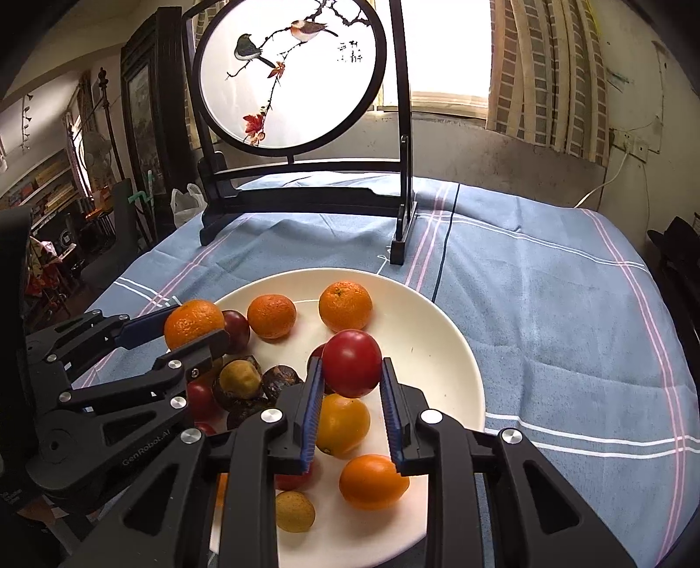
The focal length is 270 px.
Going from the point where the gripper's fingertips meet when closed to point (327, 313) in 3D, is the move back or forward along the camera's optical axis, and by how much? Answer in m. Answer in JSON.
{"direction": "forward", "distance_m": 0.095}

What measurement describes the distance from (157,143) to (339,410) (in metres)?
1.661

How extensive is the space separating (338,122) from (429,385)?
327 millimetres

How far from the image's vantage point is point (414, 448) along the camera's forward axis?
0.222ft

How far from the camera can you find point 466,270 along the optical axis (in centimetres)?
30.3

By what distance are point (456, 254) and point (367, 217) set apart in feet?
0.545

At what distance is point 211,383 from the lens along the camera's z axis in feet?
0.610

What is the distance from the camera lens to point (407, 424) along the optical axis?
76mm

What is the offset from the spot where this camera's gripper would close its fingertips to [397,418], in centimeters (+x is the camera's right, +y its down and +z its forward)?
(1.3, 0.2, -5.0)

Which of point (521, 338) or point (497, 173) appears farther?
point (497, 173)

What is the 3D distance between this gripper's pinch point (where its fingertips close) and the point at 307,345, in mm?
112

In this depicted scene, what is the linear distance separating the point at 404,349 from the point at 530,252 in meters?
0.257

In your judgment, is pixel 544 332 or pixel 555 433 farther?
pixel 544 332

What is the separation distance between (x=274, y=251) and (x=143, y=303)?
0.216 m

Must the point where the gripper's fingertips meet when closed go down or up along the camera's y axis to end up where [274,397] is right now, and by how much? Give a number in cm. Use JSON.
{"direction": "down", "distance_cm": 2.8}

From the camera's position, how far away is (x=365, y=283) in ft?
0.822

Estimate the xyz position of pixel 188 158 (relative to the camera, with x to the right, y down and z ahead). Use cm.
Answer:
(-93.5, -79.4, 118.2)

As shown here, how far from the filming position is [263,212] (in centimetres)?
42.5

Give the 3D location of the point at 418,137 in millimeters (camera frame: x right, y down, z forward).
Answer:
(247, -595, 852)

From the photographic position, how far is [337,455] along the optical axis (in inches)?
6.22

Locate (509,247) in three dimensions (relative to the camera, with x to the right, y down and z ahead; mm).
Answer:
(225, -72, 332)

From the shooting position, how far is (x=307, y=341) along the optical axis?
0.777ft

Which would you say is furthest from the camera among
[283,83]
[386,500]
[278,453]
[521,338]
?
[283,83]

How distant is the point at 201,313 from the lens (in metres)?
0.153

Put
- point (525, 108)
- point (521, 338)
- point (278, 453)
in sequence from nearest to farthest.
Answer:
point (278, 453) → point (521, 338) → point (525, 108)

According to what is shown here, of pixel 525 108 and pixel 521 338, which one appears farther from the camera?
pixel 525 108

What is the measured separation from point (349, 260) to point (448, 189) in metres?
0.293
